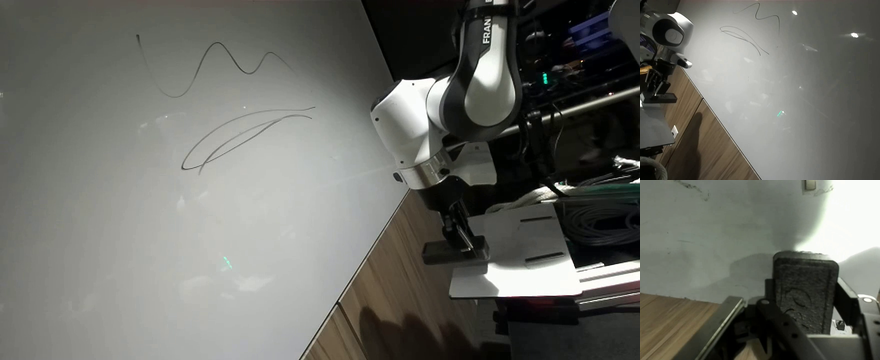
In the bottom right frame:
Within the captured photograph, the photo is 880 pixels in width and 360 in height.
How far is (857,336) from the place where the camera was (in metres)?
0.10

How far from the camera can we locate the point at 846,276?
0.20 m

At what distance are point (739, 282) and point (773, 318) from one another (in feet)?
0.42

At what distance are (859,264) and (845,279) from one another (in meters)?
0.02

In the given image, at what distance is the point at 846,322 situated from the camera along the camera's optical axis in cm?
13.7

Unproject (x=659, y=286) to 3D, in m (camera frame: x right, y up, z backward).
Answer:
(-0.118, -0.019, -0.244)

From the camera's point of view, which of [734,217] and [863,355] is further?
[734,217]

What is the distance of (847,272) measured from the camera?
7.85 inches

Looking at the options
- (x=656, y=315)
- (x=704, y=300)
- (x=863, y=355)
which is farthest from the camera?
(x=656, y=315)

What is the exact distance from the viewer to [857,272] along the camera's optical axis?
0.648 feet

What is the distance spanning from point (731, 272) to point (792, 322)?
0.451 ft

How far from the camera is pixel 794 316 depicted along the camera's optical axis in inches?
6.32

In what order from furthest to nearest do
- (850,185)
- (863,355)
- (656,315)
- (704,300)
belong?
1. (656,315)
2. (704,300)
3. (850,185)
4. (863,355)

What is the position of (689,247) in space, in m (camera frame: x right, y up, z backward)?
(-0.076, 0.024, -0.223)

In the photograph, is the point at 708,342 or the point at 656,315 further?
the point at 656,315

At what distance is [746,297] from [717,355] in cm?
14.2

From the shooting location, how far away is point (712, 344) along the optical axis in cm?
8.8

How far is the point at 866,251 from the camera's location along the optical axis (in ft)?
0.62

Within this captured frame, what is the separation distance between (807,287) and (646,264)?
188 millimetres

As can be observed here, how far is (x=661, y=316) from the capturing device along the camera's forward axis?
69.3 centimetres

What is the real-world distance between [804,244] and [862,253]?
0.185 feet

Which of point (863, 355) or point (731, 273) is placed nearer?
point (863, 355)

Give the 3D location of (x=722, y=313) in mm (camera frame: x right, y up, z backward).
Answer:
(-20, -23, -110)
